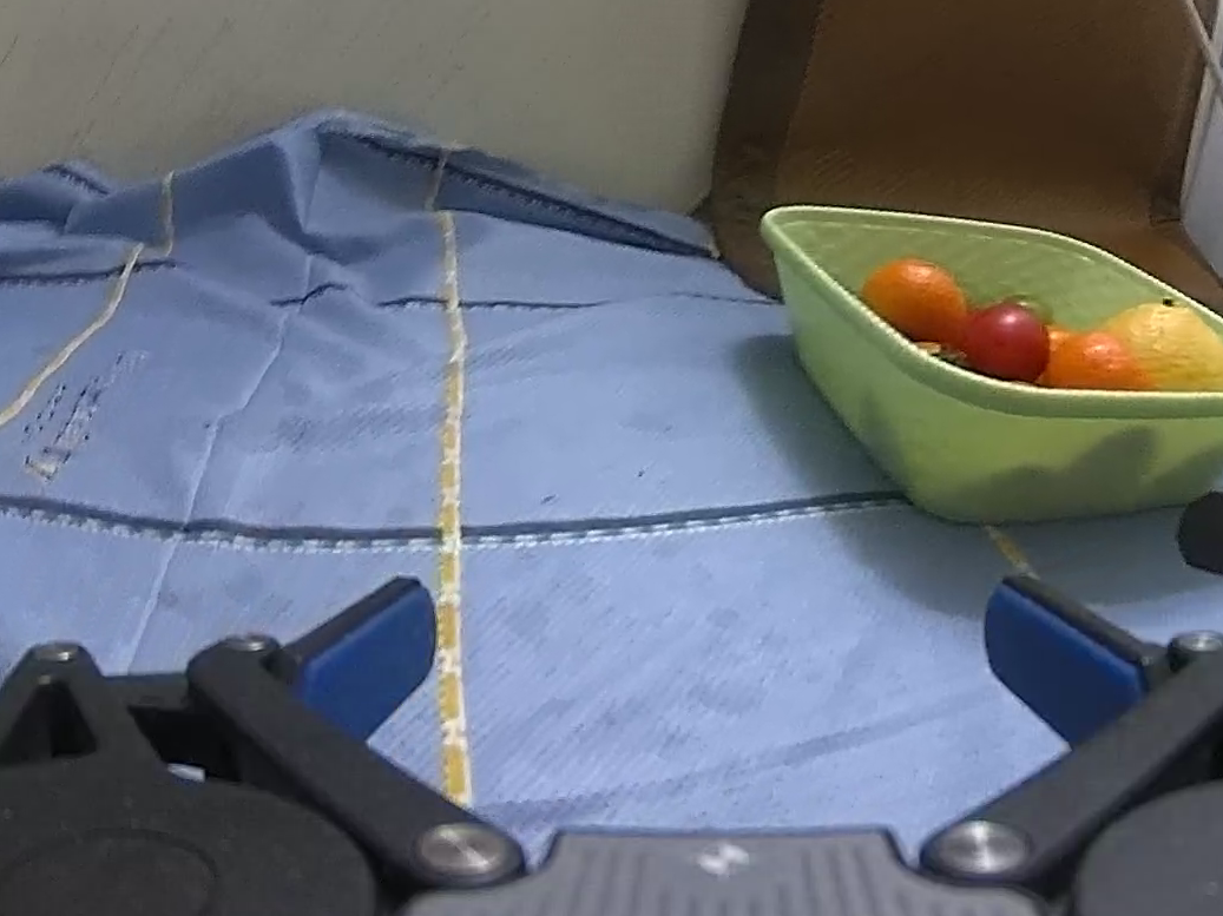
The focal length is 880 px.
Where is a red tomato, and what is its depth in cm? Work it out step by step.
Pixel: (1005, 341)
Edge pixels: (964, 330), (1049, 351)
Span in the image = sqrt((1049 - 964)^2 + (351 - 330)^2) = 88 px
Real span ≈ 2.7 cm
Depth = focal length * real span / span in the image = 880 * 2.7 / 88 = 27.0 cm
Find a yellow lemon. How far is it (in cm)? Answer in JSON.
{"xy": [1175, 346], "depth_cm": 26.4}
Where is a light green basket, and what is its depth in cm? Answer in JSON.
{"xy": [979, 453], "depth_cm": 23.4}
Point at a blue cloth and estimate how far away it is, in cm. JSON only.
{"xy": [710, 617], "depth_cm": 20.4}
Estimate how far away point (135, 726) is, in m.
0.068
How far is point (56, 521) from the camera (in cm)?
18.1
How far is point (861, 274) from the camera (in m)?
0.369
